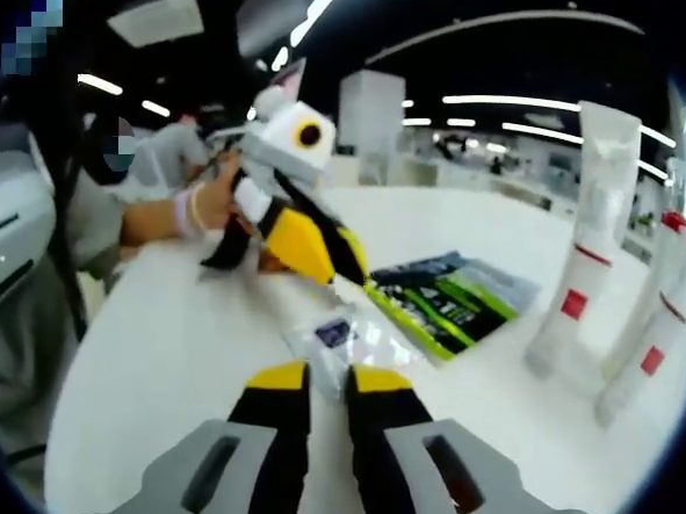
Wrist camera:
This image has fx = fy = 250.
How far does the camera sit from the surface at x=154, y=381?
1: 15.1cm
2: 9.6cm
2: 9.6cm
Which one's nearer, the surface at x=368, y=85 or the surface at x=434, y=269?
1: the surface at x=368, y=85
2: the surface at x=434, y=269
2: the surface at x=434, y=269
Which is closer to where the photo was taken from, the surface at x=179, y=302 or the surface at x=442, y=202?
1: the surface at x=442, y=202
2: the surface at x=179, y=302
2: the surface at x=179, y=302
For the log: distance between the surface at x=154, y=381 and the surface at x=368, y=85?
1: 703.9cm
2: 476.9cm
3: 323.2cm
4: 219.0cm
2: 476.9cm
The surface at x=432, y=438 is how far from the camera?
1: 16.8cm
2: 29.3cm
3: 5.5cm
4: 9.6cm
3: 5.5cm
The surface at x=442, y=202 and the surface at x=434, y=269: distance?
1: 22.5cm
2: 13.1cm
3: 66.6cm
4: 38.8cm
4: 38.8cm
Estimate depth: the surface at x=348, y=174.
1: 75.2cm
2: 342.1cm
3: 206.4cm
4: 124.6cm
3: 206.4cm
